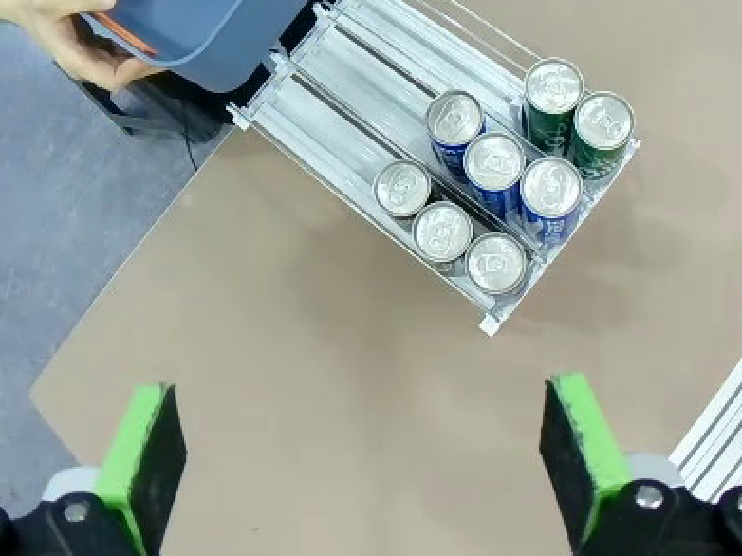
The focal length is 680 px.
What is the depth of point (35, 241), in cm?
183.8
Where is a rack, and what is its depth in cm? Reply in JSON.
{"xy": [342, 107], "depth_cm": 75.7}
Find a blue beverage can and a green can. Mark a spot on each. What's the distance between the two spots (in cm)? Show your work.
Blue beverage can: at (494, 156), depth ≈ 56.2 cm
Green can: at (553, 80), depth ≈ 56.8 cm
Gap across the image ≈ 8.5 cm
Depth gap = 56.8 - 56.2 = 0.6 cm
Total distance = √(gap across the image² + depth gap²) = √(8.5² + 0.6²) = 8.5 cm
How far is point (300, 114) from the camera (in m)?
0.766
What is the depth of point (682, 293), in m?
0.629
